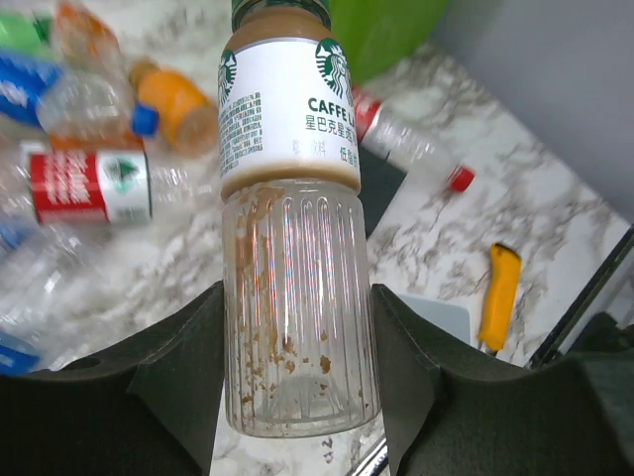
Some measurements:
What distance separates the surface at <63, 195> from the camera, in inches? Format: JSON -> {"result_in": 12.6}
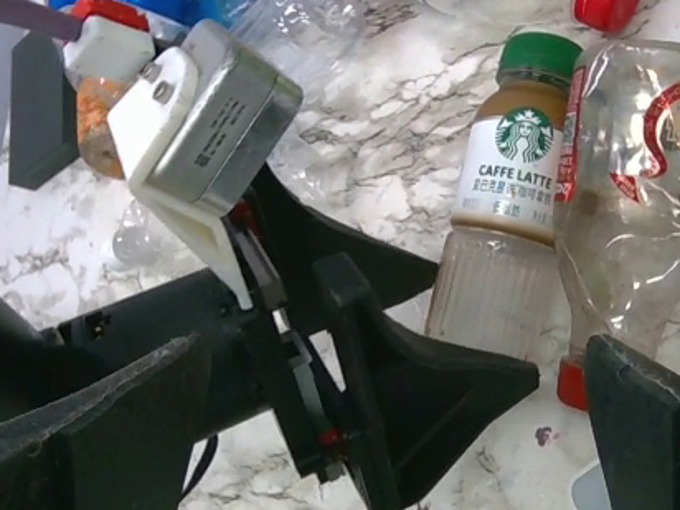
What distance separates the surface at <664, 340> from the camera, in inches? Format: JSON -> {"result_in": 10.4}
